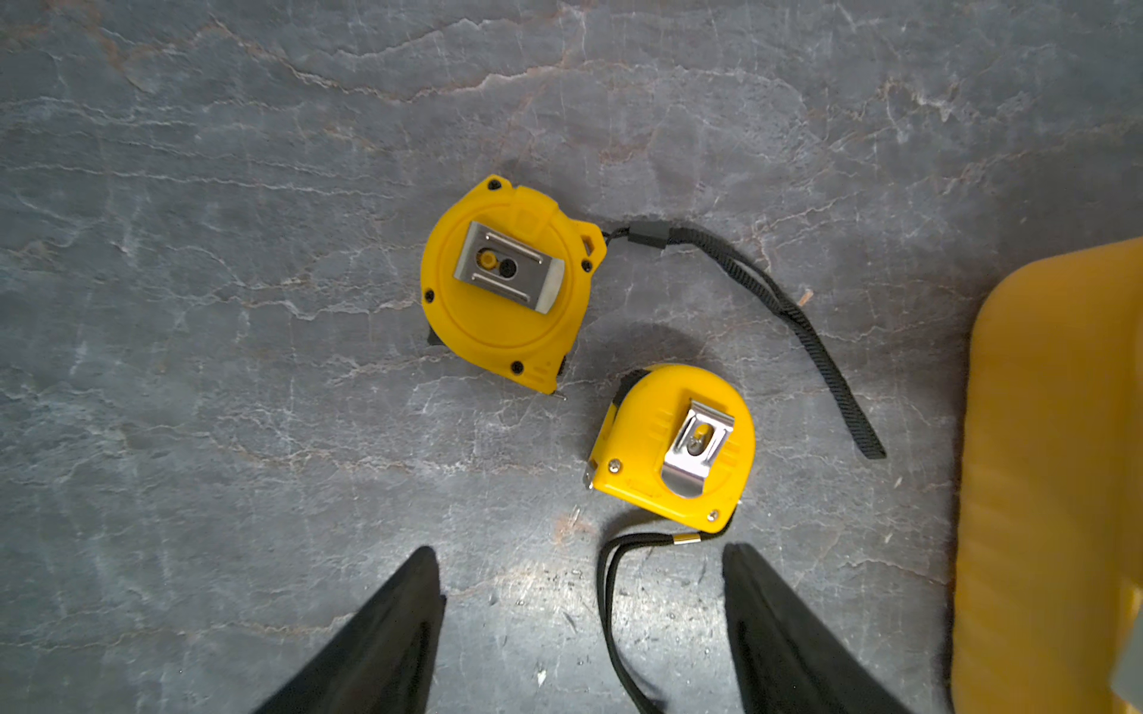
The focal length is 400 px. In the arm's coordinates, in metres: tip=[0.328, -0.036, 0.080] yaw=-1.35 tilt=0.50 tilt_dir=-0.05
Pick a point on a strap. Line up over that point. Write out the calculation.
Strap: at (656, 234)
Where the gripper would land: (552, 479)
Offset right in the image ≈ 0.040 m
Offset up in the image ≈ 0.093 m
Image right, in the arm's axes = (cos(yaw), sin(yaw)) = (cos(-1.35), sin(-1.35)) = (0.219, -0.976)
Image up, in the arm's axes = (-sin(yaw), cos(yaw)) = (0.976, 0.219)
Move = offset right × image right + offset up × image up = 0.040 × (0.219, -0.976) + 0.093 × (0.976, 0.219) = (0.100, -0.019) m
Goal = tip + move = (0.328, -0.036) + (0.100, -0.019) = (0.428, -0.055) m
Distance to move = √(0.100² + (-0.019)²) = 0.102 m
Lined up to begin with (within 0.02 m)? 0.102 ≥ 0.02, so no
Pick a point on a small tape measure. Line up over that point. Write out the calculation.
Small tape measure: at (673, 452)
Where the gripper would land: (552, 479)
Offset right in the image ≈ 0.042 m
Offset up in the image ≈ 0.014 m
Image right, in the arm's axes = (cos(yaw), sin(yaw)) = (cos(-1.35), sin(-1.35)) = (0.219, -0.976)
Image up, in the arm's axes = (-sin(yaw), cos(yaw)) = (0.976, 0.219)
Move = offset right × image right + offset up × image up = 0.042 × (0.219, -0.976) + 0.014 × (0.976, 0.219) = (0.023, -0.038) m
Goal = tip + move = (0.328, -0.036) + (0.023, -0.038) = (0.351, -0.074) m
Distance to move = √(0.023² + (-0.038)²) = 0.044 m
Lined up to begin with (within 0.02 m)? 0.044 ≥ 0.02, so no
